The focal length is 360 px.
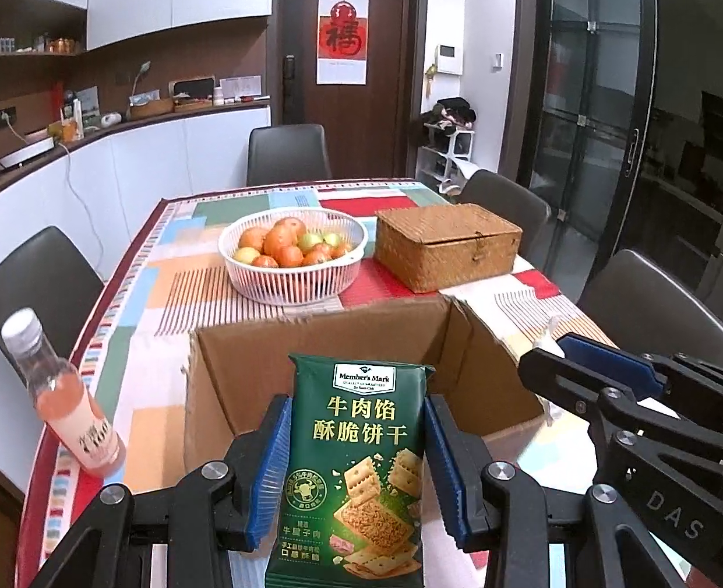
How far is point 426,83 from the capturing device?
205.7 centimetres

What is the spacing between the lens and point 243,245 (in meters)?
0.635

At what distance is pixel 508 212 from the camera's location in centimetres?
85.8

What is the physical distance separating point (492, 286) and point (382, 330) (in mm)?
389

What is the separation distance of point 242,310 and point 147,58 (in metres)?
1.996

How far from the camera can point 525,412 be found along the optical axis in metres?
0.234

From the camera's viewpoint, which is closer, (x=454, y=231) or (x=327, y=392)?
(x=327, y=392)

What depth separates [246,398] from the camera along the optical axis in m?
0.317

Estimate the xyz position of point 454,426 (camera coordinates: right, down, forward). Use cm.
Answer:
(2.7, 3.8, 9.6)

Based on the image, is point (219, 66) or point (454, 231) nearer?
point (454, 231)

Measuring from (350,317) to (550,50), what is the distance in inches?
77.32

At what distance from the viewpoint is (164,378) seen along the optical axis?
40.8 centimetres

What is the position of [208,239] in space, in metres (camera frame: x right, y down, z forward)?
(-0.349, -0.129, 0.765)

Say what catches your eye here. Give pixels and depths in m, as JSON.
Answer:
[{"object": "green cracker packet", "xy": [362, 475], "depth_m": 0.100}, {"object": "open cardboard box", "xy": [337, 347], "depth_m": 0.313}, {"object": "wicker box", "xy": [449, 249], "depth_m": 0.576}]

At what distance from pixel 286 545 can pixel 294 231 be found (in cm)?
60.2

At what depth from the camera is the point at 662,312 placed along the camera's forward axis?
1.661 feet

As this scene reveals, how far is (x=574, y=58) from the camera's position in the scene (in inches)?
48.64
